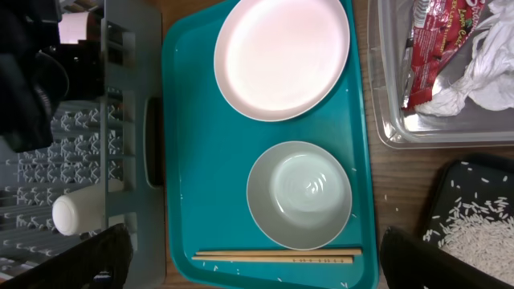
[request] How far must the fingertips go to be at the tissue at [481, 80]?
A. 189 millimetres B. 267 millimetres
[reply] B.
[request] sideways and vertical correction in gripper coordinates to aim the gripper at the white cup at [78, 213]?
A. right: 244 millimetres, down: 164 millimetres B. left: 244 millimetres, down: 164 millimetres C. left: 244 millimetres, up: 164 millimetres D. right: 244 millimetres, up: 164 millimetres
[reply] B.
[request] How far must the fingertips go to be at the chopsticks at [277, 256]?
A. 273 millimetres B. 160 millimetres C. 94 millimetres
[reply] A.
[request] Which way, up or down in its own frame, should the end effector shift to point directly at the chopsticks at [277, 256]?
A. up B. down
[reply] B.
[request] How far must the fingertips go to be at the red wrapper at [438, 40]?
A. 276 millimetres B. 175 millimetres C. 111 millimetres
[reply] A.
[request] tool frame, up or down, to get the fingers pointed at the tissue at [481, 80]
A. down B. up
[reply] B.
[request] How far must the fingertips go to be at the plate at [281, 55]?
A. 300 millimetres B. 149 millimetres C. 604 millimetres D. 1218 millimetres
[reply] A.
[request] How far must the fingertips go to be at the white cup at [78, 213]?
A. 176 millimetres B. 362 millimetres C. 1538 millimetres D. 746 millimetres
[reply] B.
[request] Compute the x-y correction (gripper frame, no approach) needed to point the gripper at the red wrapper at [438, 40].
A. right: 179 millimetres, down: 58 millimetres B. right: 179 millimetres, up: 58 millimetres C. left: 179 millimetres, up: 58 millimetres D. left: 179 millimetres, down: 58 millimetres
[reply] B.
